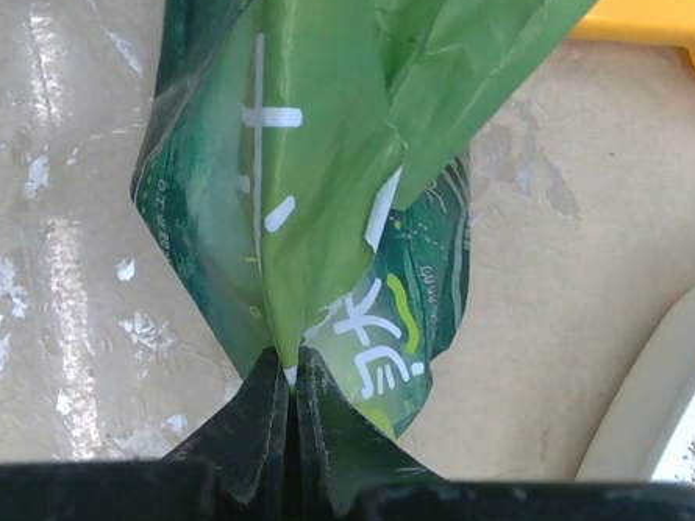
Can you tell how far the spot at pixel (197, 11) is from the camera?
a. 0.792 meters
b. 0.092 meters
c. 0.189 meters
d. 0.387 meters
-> c. 0.189 meters
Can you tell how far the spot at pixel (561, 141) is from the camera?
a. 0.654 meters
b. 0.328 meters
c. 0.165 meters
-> b. 0.328 meters
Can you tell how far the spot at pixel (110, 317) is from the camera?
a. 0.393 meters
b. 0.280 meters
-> b. 0.280 meters
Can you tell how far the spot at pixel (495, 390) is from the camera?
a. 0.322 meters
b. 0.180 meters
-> a. 0.322 meters
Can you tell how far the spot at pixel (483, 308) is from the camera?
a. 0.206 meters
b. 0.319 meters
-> b. 0.319 meters
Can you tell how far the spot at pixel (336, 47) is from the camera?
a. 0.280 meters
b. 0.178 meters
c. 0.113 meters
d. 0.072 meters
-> c. 0.113 meters
